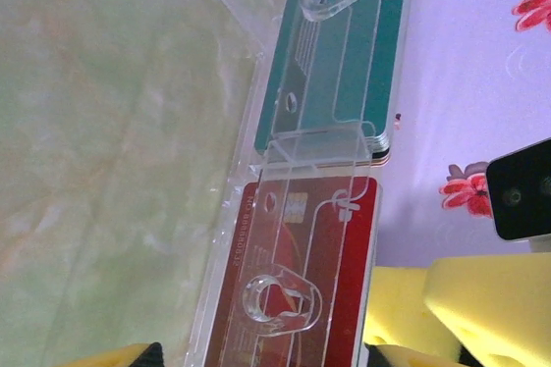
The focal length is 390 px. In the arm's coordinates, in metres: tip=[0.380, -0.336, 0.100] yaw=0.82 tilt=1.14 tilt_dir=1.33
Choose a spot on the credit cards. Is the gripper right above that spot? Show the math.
Credit cards: pixel (328, 279)
Spot straight below the gripper: (56, 296)
Gap right in the picture ≈ 0.025 m
Gap up in the picture ≈ 0.011 m
Picture right, in the arm's axes = (cos(yaw), sin(yaw)) = (cos(0.82), sin(0.82)) = (0.682, 0.731)
Picture up, in the arm's axes = (-sin(yaw), cos(yaw)) = (-0.731, 0.682)
Move = gap right · picture right + gap up · picture up = 0.025 · (0.682, 0.731) + 0.011 · (-0.731, 0.682) = (0.009, 0.026) m
Goal = tip + move = (0.380, -0.336) + (0.009, 0.026) = (0.389, -0.310) m
Length of the move = √(0.009² + 0.026²) = 0.028 m
Lined up (within 0.02 m)? 0.028 ≥ 0.02, so no
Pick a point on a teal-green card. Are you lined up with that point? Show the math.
Teal-green card: pixel (338, 73)
Spot straight below the gripper: (56, 296)
Gap right in the picture ≈ 0.044 m
Gap up in the picture ≈ 0.077 m
Picture right, in the arm's axes = (cos(yaw), sin(yaw)) = (cos(0.82), sin(0.82)) = (0.682, 0.731)
Picture up, in the arm's axes = (-sin(yaw), cos(yaw)) = (-0.731, 0.682)
Move = gap right · picture right + gap up · picture up = 0.044 · (0.682, 0.731) + 0.077 · (-0.731, 0.682) = (-0.026, 0.085) m
Goal = tip + move = (0.380, -0.336) + (-0.026, 0.085) = (0.354, -0.251) m
Length of the move = √((-0.026)² + 0.085²) = 0.089 m
Lined up (within 0.02 m)? 0.089 ≥ 0.02, so no
